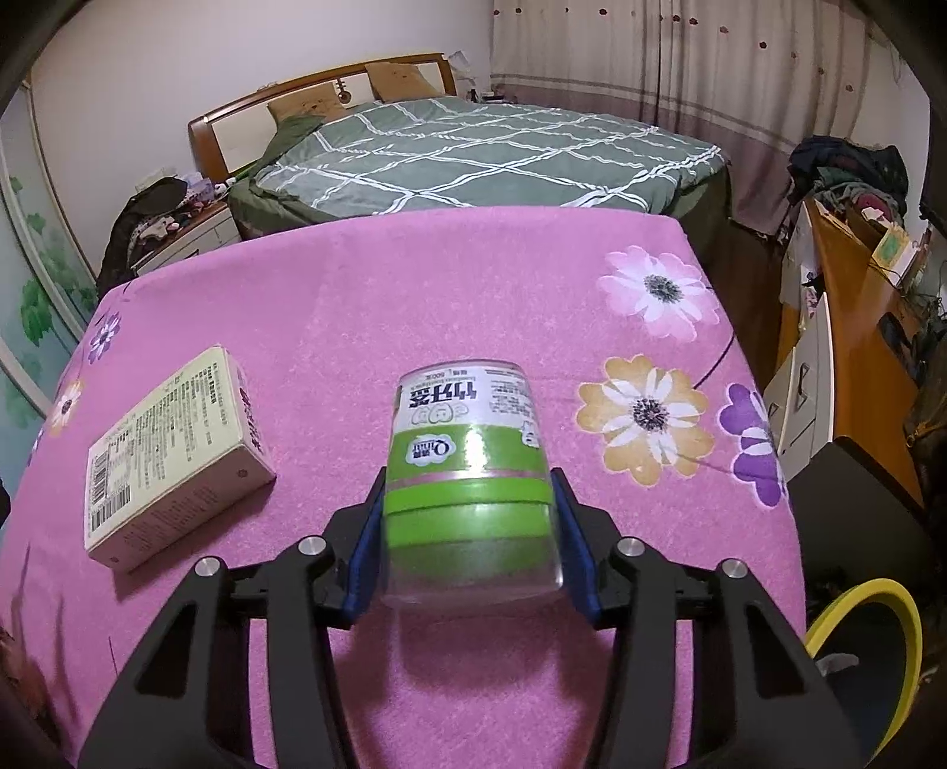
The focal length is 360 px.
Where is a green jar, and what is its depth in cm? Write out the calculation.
Pixel: (467, 467)
Edge pixels: (384, 488), (550, 476)
Span in pixels = sqrt((550 - 384)^2 + (488 - 476)^2) = 166 px
True span ≈ 4.4 cm
Depth = focal length * true span / span in pixels = 360 * 4.4 / 166 = 9.5 cm
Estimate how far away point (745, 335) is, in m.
1.247
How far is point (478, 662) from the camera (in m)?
0.093
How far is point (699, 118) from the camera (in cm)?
157.5
